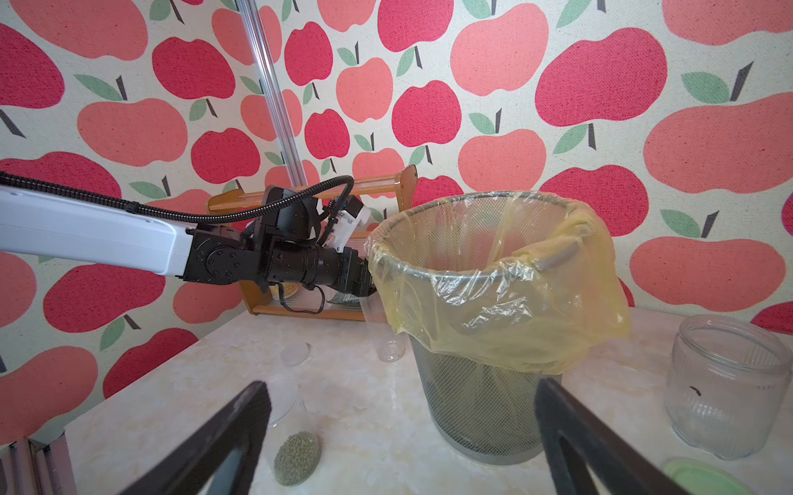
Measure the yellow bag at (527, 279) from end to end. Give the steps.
Physical span ≈ 22.5 cm
Edges: (385, 311), (613, 261)
Span in pixels = √((613 - 385)² + (311 - 261)²) = 233 px
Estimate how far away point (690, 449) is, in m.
0.33
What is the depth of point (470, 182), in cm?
67.4
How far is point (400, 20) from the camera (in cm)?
63.3
